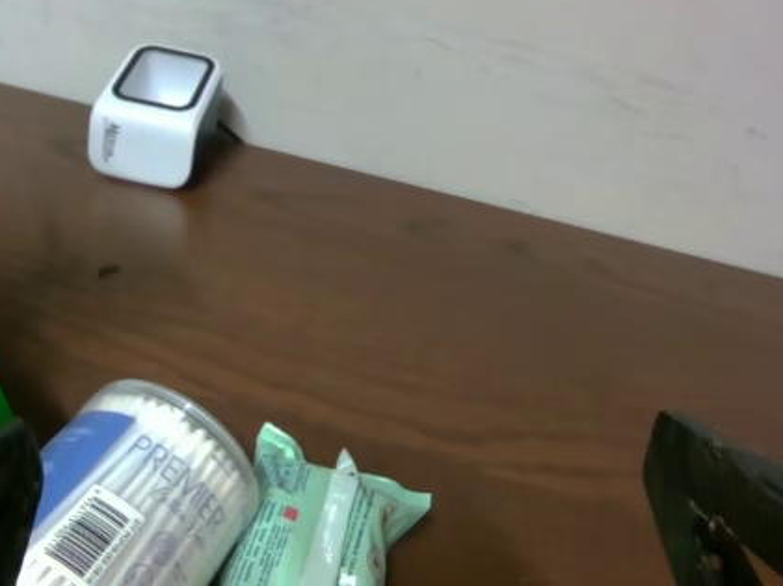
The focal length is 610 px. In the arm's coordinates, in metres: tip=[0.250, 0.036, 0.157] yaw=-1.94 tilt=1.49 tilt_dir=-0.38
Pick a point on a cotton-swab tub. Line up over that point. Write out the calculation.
Cotton-swab tub: at (147, 505)
Spot straight below the gripper: below the picture
Gap right in the picture ~ -0.043 m
Gap up in the picture ~ 0.059 m
Picture right, in the arm's axes = (cos(yaw), sin(yaw)) = (cos(-1.94), sin(-1.94)) = (-0.361, -0.933)
Picture up, in the arm's axes = (-sin(yaw), cos(yaw)) = (0.933, -0.361)
Move = gap right * picture right + gap up * picture up = -0.043 * (-0.361, -0.933) + 0.059 * (0.933, -0.361) = (0.071, 0.019) m
New position = tip + move = (0.250, 0.036) + (0.071, 0.019) = (0.321, 0.055) m
Length of the move = sqrt(0.071**2 + 0.019**2) = 0.073 m
Already lined up (within 0.02 m)? 0.073 >= 0.02, so no
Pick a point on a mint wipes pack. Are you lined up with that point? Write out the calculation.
Mint wipes pack: at (339, 512)
Spot straight below the gripper: below the picture
Gap right in the picture ~ 0.024 m
Gap up in the picture ~ 0.094 m
Picture right, in the arm's axes = (cos(yaw), sin(yaw)) = (cos(-1.94), sin(-1.94)) = (-0.361, -0.933)
Picture up, in the arm's axes = (-sin(yaw), cos(yaw)) = (0.933, -0.361)
Move = gap right * picture right + gap up * picture up = 0.024 * (-0.361, -0.933) + 0.094 * (0.933, -0.361) = (0.079, -0.056) m
New position = tip + move = (0.250, 0.036) + (0.079, -0.056) = (0.329, -0.020) m
Length of the move = sqrt(0.079**2 + (-0.056)**2) = 0.097 m
Lined up (within 0.02 m)? 0.097 >= 0.02, so no
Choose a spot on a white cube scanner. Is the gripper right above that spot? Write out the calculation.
White cube scanner: at (153, 121)
Spot straight below the gripper: below the picture
Gap right in the picture ~ -0.133 m
Gap up in the picture ~ 0.408 m
Picture right, in the arm's axes = (cos(yaw), sin(yaw)) = (cos(-1.94), sin(-1.94)) = (-0.361, -0.933)
Picture up, in the arm's axes = (-sin(yaw), cos(yaw)) = (0.933, -0.361)
Move = gap right * picture right + gap up * picture up = -0.133 * (-0.361, -0.933) + 0.408 * (0.933, -0.361) = (0.429, -0.023) m
New position = tip + move = (0.250, 0.036) + (0.429, -0.023) = (0.679, 0.013) m
Length of the move = sqrt(0.429**2 + (-0.023)**2) = 0.430 m
Lined up (within 0.02 m)? 0.430 >= 0.02, so no
